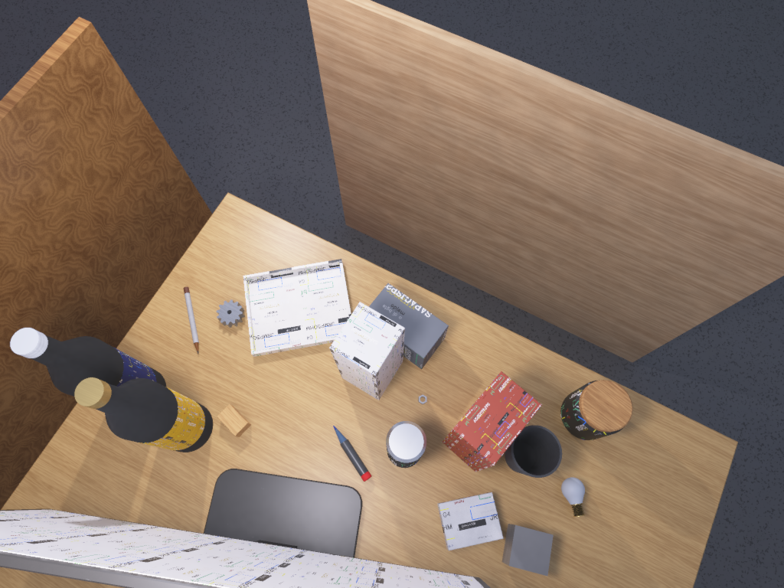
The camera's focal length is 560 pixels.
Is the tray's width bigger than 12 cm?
Yes.
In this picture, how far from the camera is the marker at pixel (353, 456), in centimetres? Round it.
84 cm.
